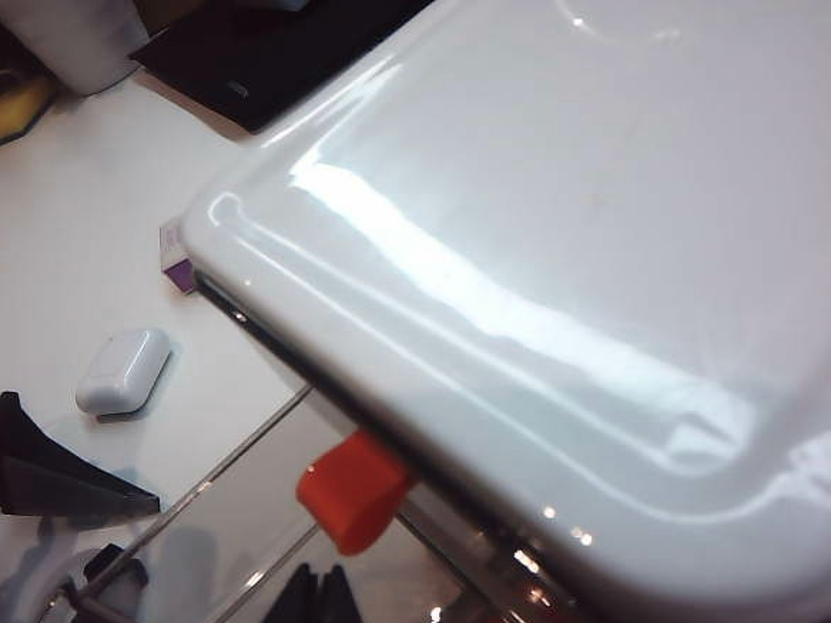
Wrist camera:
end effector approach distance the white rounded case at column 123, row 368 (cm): 23.4
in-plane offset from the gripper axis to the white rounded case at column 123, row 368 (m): left by 0.140 / down by 0.120
